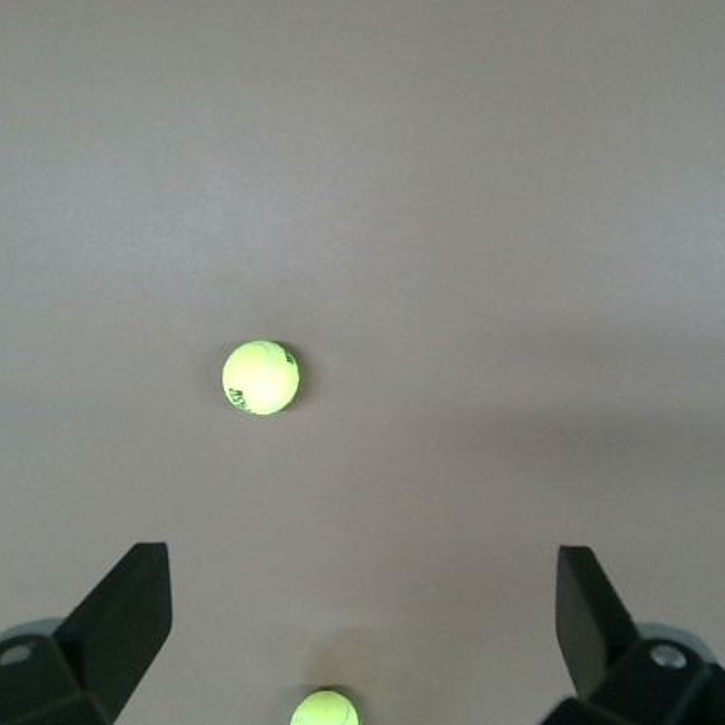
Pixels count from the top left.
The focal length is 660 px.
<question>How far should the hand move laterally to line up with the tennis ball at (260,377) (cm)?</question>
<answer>Left: 11.8 cm.</answer>
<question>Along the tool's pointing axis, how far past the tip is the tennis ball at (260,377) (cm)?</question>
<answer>About 42.3 cm.</answer>
